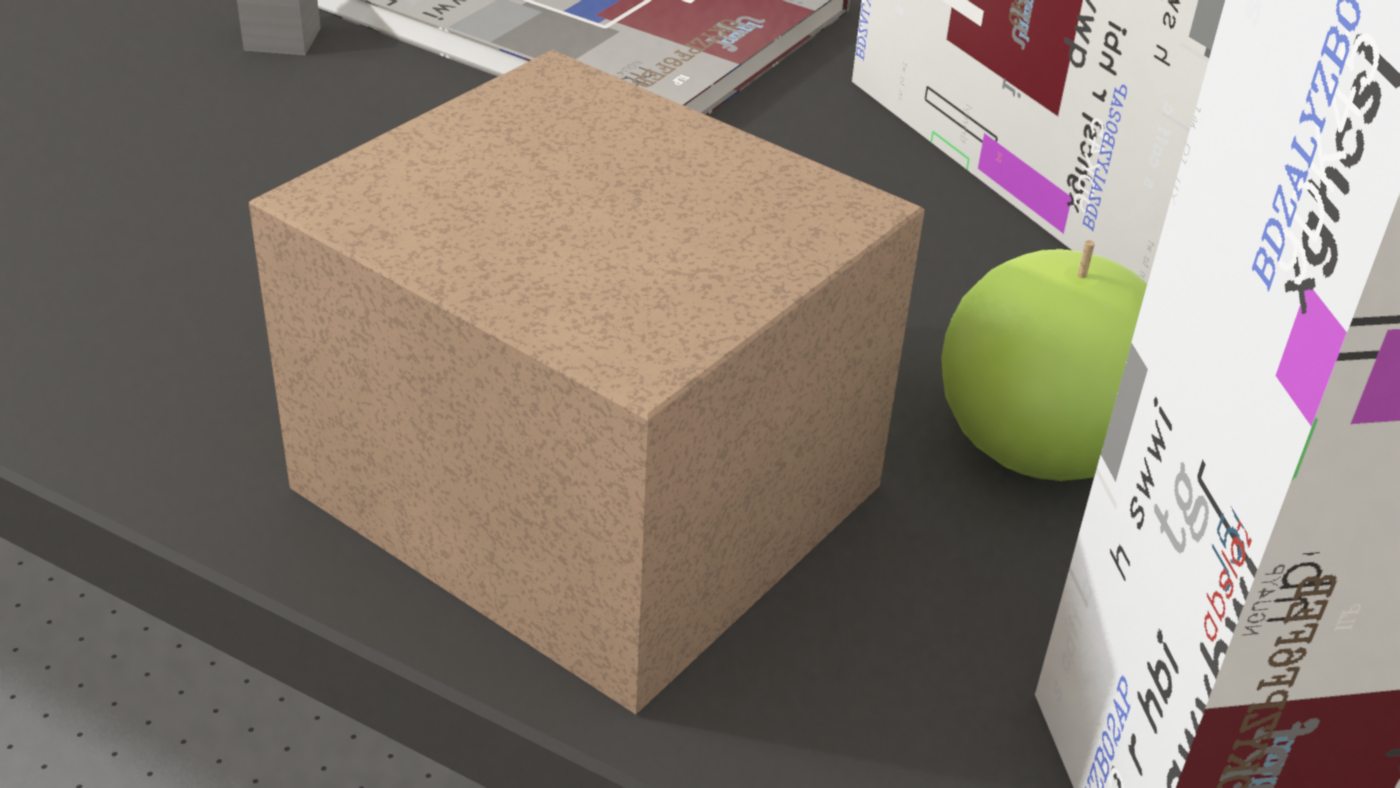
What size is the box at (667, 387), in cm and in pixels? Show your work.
Physical size ≈ 15.9 cm
Endpoints: (325, 163), (852, 509)
Apparent size = √((852 − 325)² + (509 − 163)²) = 630 px
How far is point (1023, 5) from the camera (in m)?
0.518
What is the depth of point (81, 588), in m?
1.282
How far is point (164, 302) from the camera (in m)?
0.484
